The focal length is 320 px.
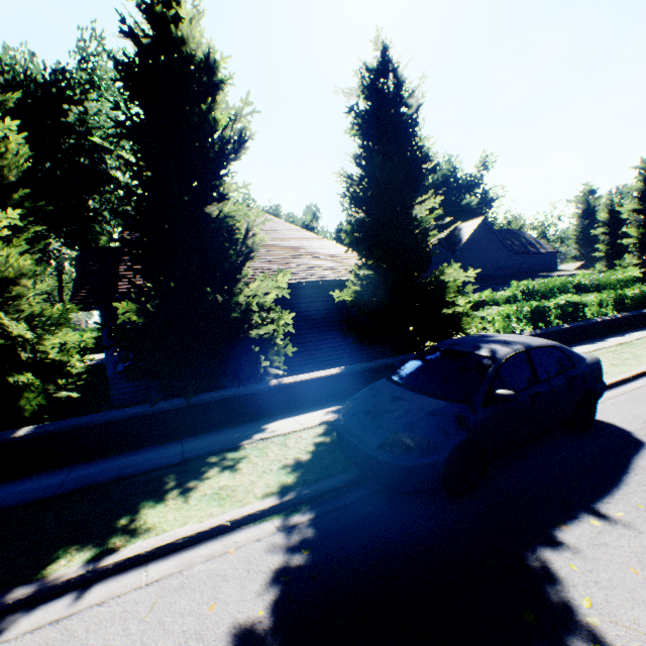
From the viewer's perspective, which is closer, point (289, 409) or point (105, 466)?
point (105, 466)

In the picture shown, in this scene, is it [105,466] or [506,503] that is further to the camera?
[105,466]

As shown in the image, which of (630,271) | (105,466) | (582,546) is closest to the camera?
(582,546)

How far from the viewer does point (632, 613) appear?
2412mm

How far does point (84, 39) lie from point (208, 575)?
15181 mm

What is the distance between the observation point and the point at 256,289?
808 centimetres

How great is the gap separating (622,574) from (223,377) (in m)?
7.28

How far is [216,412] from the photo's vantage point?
7.05 metres

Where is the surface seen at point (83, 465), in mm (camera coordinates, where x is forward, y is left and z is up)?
(5730, 4253, -2534)

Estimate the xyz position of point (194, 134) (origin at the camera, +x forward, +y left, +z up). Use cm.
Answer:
(700, 279, 408)

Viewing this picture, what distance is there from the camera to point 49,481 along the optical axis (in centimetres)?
523

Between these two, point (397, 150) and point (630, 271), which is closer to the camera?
point (397, 150)

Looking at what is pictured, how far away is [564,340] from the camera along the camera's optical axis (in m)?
12.6

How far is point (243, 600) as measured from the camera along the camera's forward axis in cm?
285

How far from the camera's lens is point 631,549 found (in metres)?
2.98

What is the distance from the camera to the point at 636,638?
2.24 metres

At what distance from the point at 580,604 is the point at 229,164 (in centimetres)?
1025

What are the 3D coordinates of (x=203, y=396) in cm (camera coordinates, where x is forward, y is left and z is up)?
(699, 259, -158)

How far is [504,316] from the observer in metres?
12.2

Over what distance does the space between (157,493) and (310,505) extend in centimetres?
221

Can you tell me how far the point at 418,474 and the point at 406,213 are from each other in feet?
28.0

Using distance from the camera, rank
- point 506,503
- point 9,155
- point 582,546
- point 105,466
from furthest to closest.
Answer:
point 9,155
point 105,466
point 506,503
point 582,546

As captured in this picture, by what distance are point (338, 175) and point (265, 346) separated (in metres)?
6.28
